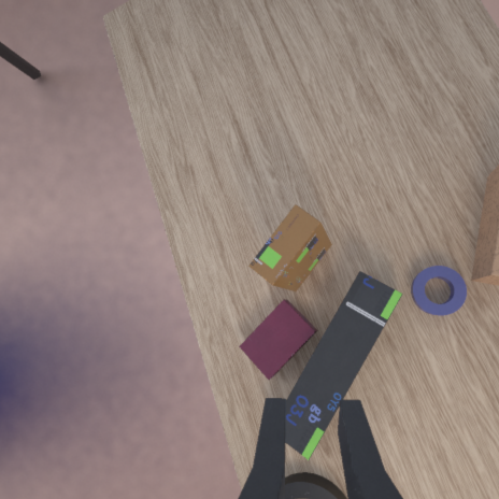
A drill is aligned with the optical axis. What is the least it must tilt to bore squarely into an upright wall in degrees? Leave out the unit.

68

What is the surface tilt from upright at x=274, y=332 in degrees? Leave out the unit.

90

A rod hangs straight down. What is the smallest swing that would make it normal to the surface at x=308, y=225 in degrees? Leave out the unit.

1

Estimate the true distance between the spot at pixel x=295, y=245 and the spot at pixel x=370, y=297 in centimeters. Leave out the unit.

11.2

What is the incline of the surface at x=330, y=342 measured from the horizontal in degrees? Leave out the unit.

0

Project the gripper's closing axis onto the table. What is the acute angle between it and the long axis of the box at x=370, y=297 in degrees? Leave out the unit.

60

